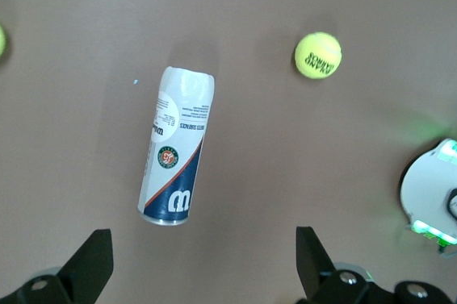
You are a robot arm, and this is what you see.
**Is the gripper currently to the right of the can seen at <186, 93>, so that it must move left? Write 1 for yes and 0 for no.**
1

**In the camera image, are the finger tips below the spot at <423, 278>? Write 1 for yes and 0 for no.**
0

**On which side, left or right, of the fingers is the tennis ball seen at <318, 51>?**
Right

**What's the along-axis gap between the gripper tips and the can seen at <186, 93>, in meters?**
0.253 meters

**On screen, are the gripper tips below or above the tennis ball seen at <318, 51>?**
Below

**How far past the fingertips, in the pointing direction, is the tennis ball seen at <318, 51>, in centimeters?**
30.1 centimeters

